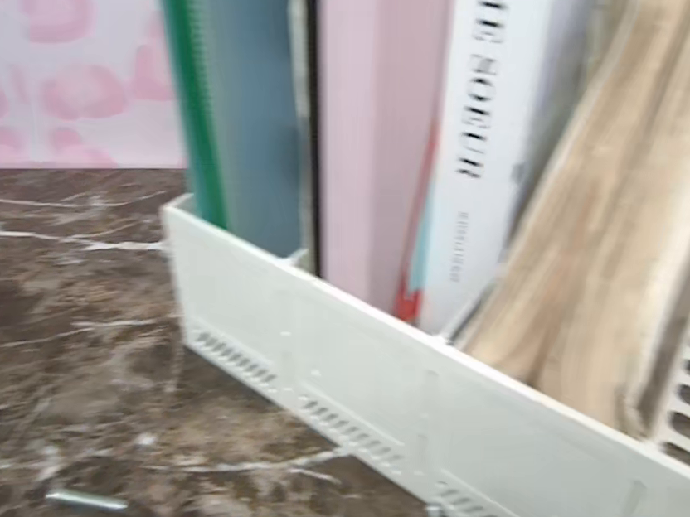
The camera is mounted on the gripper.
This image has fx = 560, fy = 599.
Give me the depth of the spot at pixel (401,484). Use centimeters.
27 cm
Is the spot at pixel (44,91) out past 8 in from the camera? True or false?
True
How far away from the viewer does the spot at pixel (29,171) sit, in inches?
21 in
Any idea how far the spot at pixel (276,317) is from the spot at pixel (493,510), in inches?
5 in
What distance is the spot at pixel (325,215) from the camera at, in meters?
0.24 m
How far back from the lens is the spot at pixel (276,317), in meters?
0.27 m
